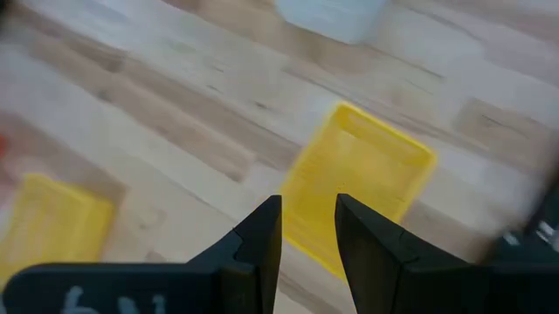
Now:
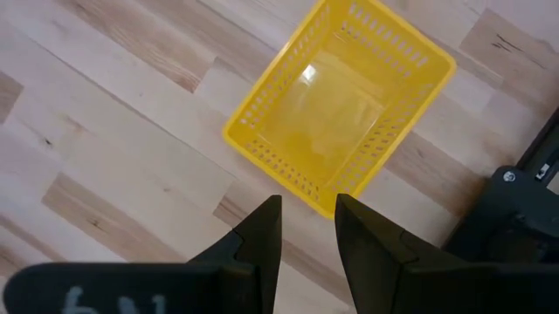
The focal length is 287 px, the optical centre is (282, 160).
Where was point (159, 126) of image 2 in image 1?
[218, 210]
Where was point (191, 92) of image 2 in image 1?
[239, 182]
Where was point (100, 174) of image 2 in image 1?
[177, 249]
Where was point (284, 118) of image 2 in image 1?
[311, 199]
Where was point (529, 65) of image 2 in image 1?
[518, 138]
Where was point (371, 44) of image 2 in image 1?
[372, 139]
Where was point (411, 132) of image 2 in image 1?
[417, 201]
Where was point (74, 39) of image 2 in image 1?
[160, 153]
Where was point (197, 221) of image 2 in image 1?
hidden
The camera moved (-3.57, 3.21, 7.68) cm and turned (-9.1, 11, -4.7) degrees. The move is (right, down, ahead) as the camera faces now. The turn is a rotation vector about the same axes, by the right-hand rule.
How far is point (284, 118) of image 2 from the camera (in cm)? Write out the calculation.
Same point in image 1: (311, 199)
Lens distortion: small
With the camera's turn undone = (311, 199) rotated by (9.1, -11, 4.7) degrees = (254, 153)
Shift in y = 153 - 118 = 35 px
Pixels from centre = 153 - 160 = -7 px
Depth = (focal length * move down - pixels from centre * move ahead) / shift = (287 * 3.21 - (-7) * 7.68) / 35 = (921.27 - (-53.76)) / 35 = 975.03 / 35 = 27.9 cm
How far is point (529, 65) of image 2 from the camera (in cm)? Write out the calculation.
Same point in image 1: (518, 138)
Lens distortion: small
With the camera's turn undone = (518, 138) rotated by (9.1, -11, 4.7) degrees = (443, 112)
Shift in x = 443 - 529 = -86 px
Pixels from centre = 443 - 282 = 161 px
Depth = (focal length * move right - pixels from centre * move ahead) / shift = (287 * (-3.57) - 161 * 7.68) / (-86) = (-1024.59 - 1236.48) / (-86) = -2261.07 / (-86) = 26.3 cm
